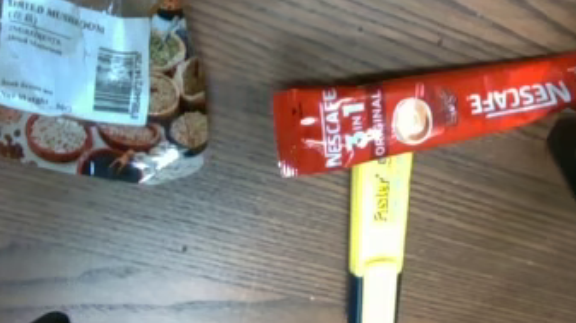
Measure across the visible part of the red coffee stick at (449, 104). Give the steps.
Actual size ≈ 2.8 cm
Opposite edges: (445, 72), (455, 141)
Size in the image = sqrt((455 - 445)^2 + (141 - 72)^2) = 70 px
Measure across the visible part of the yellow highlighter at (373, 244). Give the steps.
Actual size ≈ 2.4 cm
Opposite edges: (351, 242), (404, 247)
Size in the image = sqrt((404 - 351)^2 + (247 - 242)^2) = 53 px
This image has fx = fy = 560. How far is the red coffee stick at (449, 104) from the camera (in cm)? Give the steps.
Depth = focal length * actual size / size in the image = 560 * 2.8 / 70 = 22.4 cm
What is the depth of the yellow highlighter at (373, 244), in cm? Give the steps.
Depth = focal length * actual size / size in the image = 560 * 2.4 / 53 = 25.4 cm
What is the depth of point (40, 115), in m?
0.193
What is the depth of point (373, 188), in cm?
23.3
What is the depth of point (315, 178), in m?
0.242
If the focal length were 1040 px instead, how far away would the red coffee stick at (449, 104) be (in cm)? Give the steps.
Depth = focal length * actual size / size in the image = 1040 * 2.8 / 70 = 41.6 cm
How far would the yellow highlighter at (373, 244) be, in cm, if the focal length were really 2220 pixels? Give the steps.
Depth = focal length * actual size / size in the image = 2220 * 2.4 / 53 = 100.5 cm
